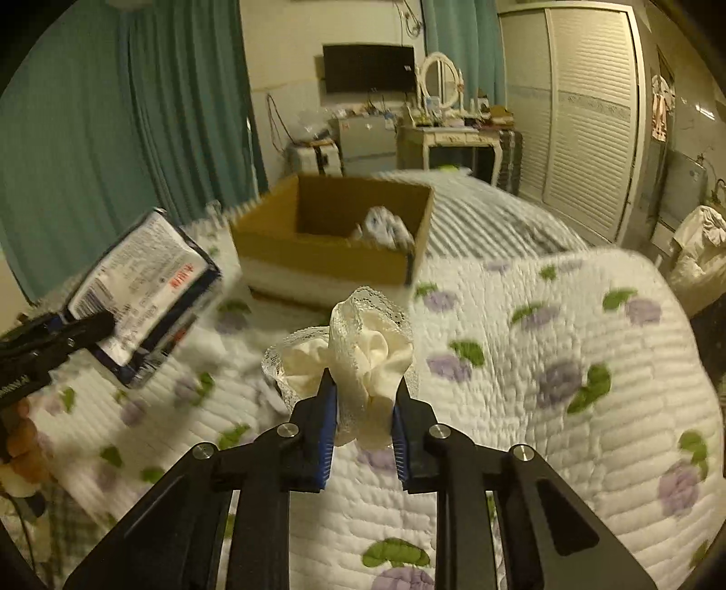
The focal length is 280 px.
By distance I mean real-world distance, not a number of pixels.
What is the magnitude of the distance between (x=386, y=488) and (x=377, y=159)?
1940 millimetres

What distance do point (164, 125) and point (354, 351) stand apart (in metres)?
2.376

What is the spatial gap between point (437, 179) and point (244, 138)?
179.6 cm

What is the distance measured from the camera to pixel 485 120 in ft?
5.685

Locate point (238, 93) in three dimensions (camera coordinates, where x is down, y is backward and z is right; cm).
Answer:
(-158.1, -150.4, -91.9)

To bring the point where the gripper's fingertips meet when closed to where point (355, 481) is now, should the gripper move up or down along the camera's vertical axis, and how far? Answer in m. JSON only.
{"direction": "down", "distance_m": 0.099}

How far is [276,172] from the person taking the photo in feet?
6.285

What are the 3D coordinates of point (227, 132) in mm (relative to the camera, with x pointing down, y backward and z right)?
(-1302, -1645, -1012)

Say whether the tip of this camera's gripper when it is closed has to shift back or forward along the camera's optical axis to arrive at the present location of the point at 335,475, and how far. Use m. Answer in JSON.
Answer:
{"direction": "forward", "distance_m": 0.060}

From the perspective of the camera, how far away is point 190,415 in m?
0.243

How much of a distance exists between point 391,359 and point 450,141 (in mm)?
2132

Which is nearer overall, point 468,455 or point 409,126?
point 468,455

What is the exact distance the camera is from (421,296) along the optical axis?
0.367 metres

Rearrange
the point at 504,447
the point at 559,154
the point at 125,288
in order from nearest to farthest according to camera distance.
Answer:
the point at 125,288 < the point at 504,447 < the point at 559,154

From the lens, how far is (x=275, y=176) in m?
1.930

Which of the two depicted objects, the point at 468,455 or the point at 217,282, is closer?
the point at 468,455

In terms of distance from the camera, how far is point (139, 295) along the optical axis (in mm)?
148

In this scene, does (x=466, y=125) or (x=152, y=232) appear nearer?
(x=152, y=232)

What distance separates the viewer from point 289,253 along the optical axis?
0.938ft

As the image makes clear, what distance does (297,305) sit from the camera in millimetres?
348

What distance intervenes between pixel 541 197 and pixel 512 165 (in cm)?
39.2

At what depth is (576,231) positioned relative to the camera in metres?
1.751

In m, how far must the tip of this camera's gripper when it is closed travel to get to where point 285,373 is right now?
0.039

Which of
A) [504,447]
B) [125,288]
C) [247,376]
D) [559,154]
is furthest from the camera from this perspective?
[559,154]

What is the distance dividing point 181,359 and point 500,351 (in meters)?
0.374

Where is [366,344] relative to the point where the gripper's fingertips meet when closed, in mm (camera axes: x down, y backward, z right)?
(-22, 27, 1)

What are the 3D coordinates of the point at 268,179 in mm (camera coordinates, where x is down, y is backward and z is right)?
(-964, -1933, -717)
